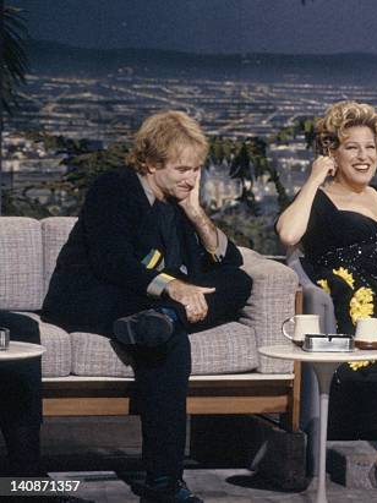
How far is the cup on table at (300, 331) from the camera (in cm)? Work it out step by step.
Opposite edges: (281, 329), (320, 329)
Real span ≈ 11.7 cm
Span in the image = 320 - 281 = 39 px
Focal length ≈ 2700 px
Distance from the camera = focal length × real span / span in the image = 2700 × 11.7 / 39 = 810.0 cm
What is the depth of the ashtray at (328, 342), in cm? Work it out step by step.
Opposite edges: (302, 343), (353, 343)
Real span ≈ 14.5 cm
Span in the image = 353 - 302 = 51 px
Distance from the camera = focal length × real span / span in the image = 2700 × 14.5 / 51 = 767.6 cm
